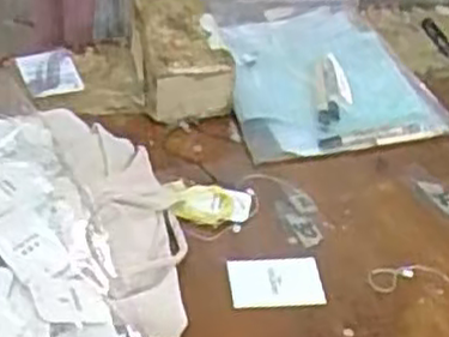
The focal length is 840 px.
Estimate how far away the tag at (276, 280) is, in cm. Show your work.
Edges: (229, 286), (322, 281)
Real size: about 9.3 cm
Size in pixels = sqrt((322 - 229)^2 + (286 - 281)^2) = 93 px
Distance from the camera = focal length * real size / size in pixels = 840 * 9.3 / 93 = 84.0 cm
